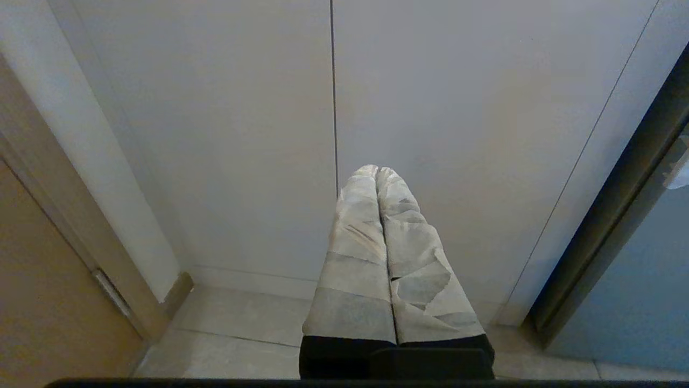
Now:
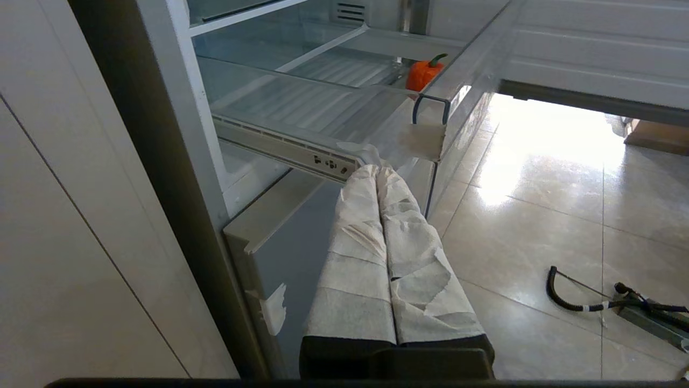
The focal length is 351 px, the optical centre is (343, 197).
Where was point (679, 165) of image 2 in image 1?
out of view
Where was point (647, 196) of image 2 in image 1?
out of view
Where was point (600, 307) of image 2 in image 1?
out of view
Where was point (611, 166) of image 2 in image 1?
out of view
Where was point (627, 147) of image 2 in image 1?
out of view
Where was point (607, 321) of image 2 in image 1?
out of view
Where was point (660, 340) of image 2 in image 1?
out of view
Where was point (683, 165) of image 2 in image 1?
out of view
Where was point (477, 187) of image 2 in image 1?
hidden
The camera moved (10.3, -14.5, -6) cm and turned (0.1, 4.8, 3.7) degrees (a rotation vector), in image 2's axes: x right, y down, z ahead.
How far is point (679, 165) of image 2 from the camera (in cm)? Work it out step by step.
Match in image 1: out of view, so can't triangulate
Depth ≈ 154.4 cm
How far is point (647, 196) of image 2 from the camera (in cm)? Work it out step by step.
Match in image 1: out of view, so can't triangulate
Depth ≈ 142.6 cm
